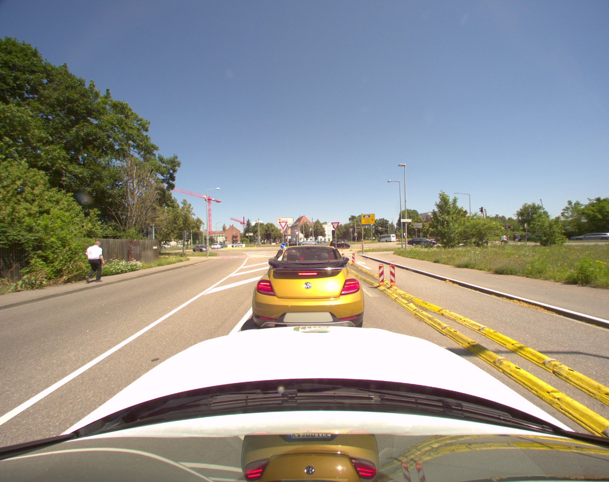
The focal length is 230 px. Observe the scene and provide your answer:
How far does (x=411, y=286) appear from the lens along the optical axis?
7.48m

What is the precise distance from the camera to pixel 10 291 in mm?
8255

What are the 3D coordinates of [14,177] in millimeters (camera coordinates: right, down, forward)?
(-13932, -2913, 10776)

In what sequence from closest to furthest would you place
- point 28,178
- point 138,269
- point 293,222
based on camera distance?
point 28,178, point 138,269, point 293,222

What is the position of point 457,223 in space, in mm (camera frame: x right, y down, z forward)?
(16075, -1760, 24639)

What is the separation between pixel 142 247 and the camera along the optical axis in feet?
54.2

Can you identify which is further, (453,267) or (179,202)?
(179,202)

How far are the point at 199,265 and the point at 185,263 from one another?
242cm

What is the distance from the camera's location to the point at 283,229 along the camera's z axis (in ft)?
71.0

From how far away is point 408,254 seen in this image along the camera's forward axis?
17.3 meters

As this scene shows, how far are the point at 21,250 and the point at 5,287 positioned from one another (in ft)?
5.64

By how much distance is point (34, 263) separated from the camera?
9.05 m

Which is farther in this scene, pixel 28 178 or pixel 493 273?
pixel 28 178

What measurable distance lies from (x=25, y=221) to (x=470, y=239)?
32091 millimetres

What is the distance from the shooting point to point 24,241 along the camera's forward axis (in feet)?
29.0

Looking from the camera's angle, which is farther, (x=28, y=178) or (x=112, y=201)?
(x=112, y=201)

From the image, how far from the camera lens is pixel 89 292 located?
27.4ft

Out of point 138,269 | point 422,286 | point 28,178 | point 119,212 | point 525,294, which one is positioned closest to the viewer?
point 525,294

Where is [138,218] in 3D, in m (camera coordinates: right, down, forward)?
(-12.75, -1.56, 17.09)

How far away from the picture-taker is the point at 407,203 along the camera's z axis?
20.8 m

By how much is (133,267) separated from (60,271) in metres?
3.55

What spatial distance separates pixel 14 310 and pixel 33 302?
1.05m

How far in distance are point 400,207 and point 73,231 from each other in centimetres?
3296
